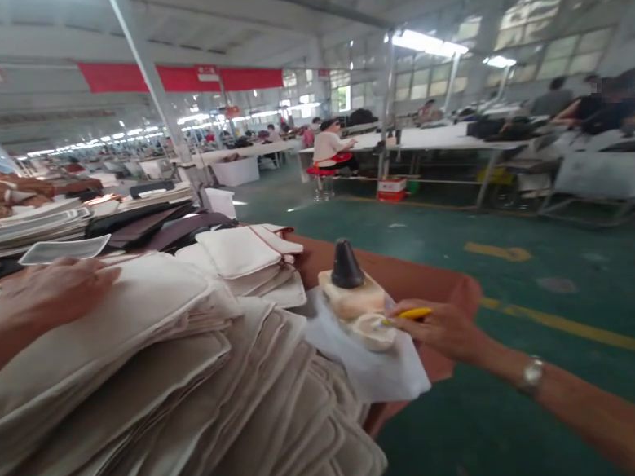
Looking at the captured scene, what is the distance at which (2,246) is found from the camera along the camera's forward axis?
95.1 centimetres

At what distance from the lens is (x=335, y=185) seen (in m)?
4.122

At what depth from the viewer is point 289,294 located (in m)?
0.612

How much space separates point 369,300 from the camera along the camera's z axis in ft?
1.769

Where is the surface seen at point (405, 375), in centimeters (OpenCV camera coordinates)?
(13.9, 29.9, 45.5)

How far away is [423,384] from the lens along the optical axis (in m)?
0.419

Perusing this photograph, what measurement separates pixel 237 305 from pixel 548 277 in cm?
215.1

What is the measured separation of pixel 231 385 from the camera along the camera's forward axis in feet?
0.964

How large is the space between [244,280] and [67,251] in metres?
0.974

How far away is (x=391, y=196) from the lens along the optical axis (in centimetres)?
349.3

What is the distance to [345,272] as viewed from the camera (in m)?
0.520

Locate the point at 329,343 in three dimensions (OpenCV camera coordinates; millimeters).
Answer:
(20, 276, 514)

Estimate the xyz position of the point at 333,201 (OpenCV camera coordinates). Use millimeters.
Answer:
(207, -735, 3950)

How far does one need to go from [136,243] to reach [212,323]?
2.812 ft

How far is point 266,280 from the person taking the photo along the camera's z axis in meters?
0.624
